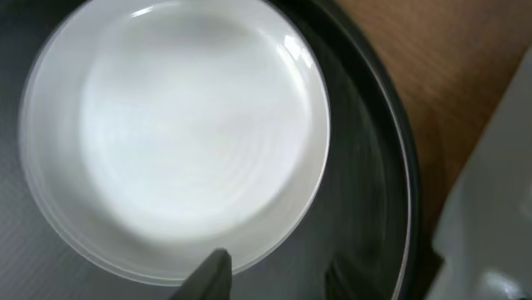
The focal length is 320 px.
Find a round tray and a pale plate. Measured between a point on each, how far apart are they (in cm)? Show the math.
Round tray: pixel (35, 285), depth ≈ 21.6 cm
Pale plate: pixel (175, 119), depth ≈ 21.6 cm
Offset in the image plane ≈ 14.8 cm
Depth offset = 21.6 - 21.6 = 0.0 cm
Total distance = sqrt(offset in the image plane^2 + depth offset^2) = sqrt(14.8^2 + 0.0^2) = 14.8 cm
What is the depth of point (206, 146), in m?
0.217
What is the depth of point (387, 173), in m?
0.215
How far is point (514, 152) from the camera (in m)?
0.186
